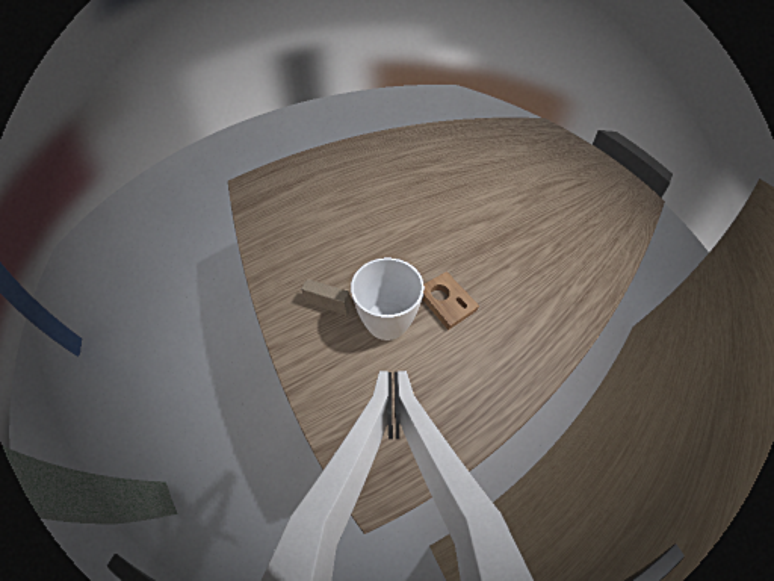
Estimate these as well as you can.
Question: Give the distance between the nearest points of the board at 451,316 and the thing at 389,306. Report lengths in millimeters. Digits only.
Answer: 26

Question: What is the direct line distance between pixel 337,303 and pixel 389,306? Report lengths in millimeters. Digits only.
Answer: 65

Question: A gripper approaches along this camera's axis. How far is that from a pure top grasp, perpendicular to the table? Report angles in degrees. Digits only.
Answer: 35

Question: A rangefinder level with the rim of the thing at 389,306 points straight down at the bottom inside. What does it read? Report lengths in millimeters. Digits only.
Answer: 70

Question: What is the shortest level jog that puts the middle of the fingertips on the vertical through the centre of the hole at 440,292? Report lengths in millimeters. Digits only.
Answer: 165

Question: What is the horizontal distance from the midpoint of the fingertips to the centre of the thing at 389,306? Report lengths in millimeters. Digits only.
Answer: 118

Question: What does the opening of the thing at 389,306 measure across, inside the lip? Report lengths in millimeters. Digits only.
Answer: 68

